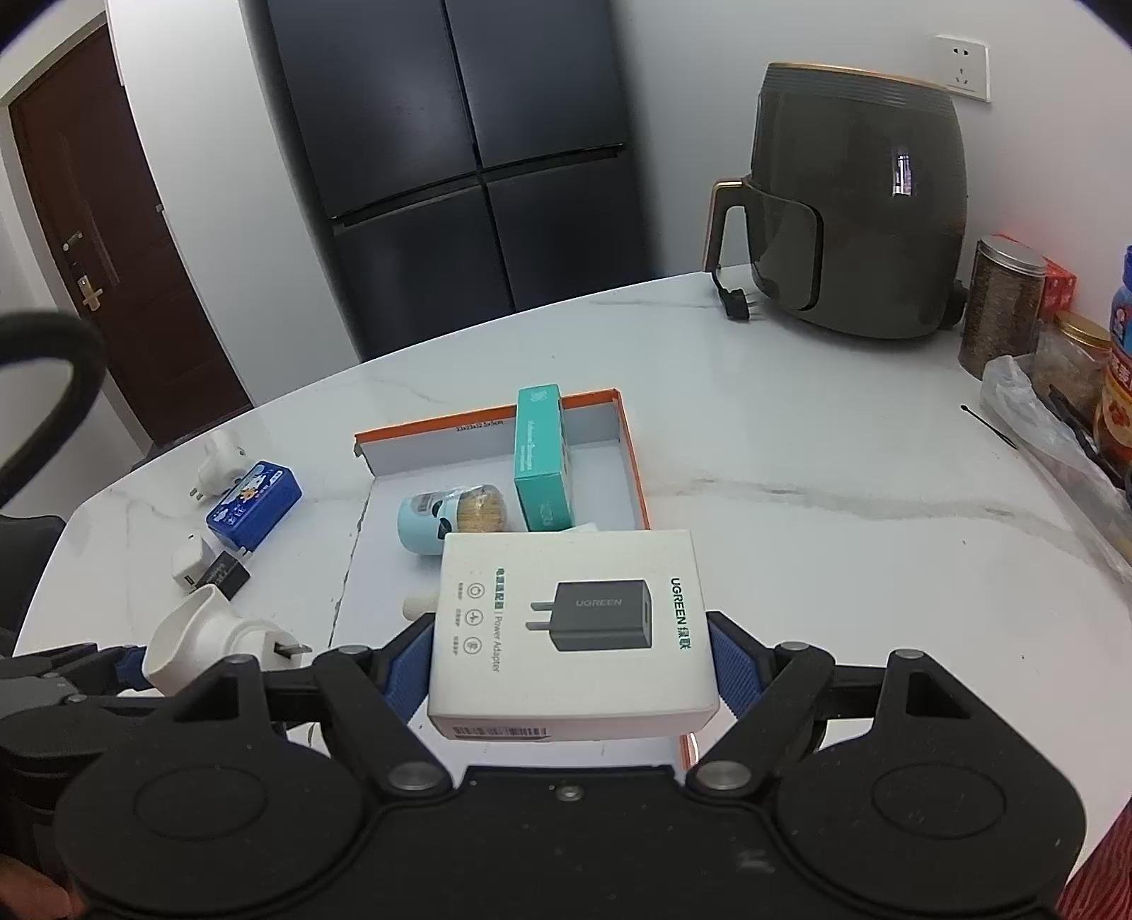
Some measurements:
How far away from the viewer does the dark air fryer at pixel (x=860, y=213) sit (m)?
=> About 0.398 metres.
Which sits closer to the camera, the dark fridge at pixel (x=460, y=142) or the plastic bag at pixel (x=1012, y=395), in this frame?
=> The plastic bag.
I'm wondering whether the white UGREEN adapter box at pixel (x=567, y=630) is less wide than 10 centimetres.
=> Yes.
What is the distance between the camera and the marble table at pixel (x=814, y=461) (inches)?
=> About 15.4 inches.
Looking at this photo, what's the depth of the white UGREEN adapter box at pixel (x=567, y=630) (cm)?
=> About 12.4 centimetres.
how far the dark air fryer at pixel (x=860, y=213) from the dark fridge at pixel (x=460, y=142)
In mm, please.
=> About 1067 millimetres.
